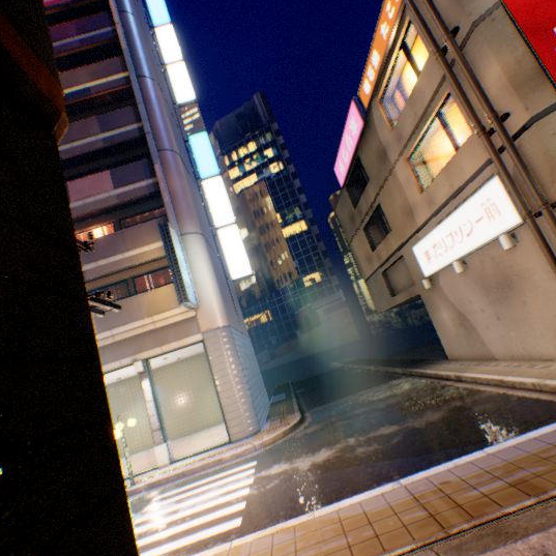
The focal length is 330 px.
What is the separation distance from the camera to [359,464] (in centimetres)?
717

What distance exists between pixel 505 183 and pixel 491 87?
250 centimetres

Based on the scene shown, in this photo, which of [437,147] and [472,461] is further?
[437,147]

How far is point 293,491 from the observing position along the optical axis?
22.7ft

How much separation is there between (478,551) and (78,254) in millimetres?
4322

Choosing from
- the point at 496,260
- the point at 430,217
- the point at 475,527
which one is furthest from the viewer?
the point at 430,217

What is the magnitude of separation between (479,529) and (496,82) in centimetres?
962

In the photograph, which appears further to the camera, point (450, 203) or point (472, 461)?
point (450, 203)

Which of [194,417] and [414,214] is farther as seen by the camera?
[194,417]

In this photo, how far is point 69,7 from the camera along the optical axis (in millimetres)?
18601

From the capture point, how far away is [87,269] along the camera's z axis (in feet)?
47.4

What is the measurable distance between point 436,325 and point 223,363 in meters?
9.93

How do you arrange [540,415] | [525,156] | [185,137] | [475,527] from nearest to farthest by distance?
[475,527] → [540,415] → [525,156] → [185,137]

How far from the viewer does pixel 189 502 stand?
837 cm

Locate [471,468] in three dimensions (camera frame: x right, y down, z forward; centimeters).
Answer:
(292, 287, 501)

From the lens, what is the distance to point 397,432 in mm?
8421

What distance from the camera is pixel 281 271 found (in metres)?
40.7

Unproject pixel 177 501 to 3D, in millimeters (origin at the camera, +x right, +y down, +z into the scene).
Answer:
(-2683, 5962, 8775)

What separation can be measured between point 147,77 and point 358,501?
65.7 ft

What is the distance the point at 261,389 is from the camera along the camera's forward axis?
19.0m

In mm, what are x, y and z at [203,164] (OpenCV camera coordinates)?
(-4800, -7297, 21246)

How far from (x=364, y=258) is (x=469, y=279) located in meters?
10.4

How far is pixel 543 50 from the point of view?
7586 millimetres
